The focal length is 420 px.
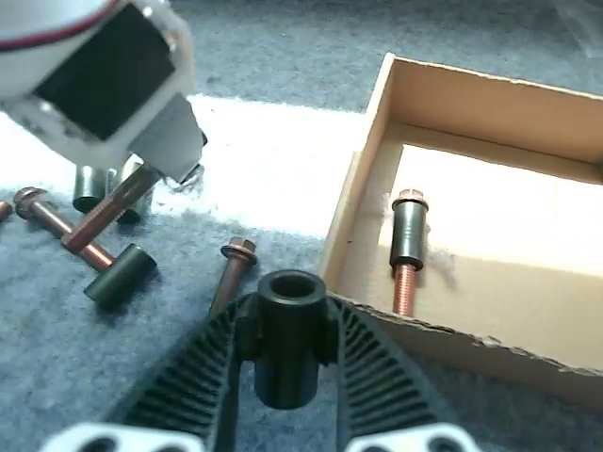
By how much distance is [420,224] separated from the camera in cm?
22.7

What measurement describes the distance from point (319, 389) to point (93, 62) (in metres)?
0.16

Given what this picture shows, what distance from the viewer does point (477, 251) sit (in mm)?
236

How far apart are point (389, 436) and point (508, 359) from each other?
0.394 ft

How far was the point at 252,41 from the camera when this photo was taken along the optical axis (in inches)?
13.19

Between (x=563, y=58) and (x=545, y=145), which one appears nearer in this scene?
(x=545, y=145)

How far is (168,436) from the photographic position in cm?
7.1

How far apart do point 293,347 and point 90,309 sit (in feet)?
0.50

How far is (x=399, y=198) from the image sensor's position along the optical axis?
0.23 m

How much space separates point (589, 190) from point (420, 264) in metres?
0.12

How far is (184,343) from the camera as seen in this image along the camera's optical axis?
98 millimetres

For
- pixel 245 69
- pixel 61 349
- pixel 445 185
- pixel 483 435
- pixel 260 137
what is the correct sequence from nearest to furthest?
1. pixel 483 435
2. pixel 61 349
3. pixel 445 185
4. pixel 260 137
5. pixel 245 69

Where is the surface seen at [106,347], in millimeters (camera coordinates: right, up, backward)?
(-101, -59, -209)

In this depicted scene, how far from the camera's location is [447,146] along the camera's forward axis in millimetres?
276

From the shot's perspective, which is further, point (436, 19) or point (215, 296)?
point (436, 19)

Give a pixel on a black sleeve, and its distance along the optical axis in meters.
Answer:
[287,334], 0.111 meters

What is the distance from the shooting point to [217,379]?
90 mm

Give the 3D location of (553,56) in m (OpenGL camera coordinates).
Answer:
(0.185, 0.130, -0.327)

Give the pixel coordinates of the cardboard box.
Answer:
(363, 199)
